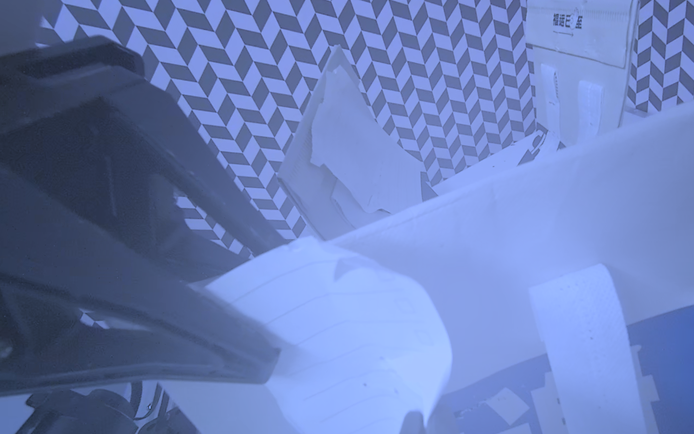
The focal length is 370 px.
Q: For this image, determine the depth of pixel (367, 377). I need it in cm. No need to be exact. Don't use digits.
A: ten centimetres
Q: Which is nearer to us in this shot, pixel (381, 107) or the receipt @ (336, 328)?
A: the receipt @ (336, 328)
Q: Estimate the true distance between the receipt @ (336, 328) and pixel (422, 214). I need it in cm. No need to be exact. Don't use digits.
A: four centimetres
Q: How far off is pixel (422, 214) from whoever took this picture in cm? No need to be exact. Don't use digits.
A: eleven centimetres
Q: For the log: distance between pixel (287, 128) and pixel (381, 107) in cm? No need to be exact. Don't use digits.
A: fourteen centimetres
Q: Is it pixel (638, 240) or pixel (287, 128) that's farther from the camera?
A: pixel (287, 128)
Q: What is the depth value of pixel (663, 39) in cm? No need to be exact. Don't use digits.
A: forty-five centimetres
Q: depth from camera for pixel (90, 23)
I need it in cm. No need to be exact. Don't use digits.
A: forty-six centimetres
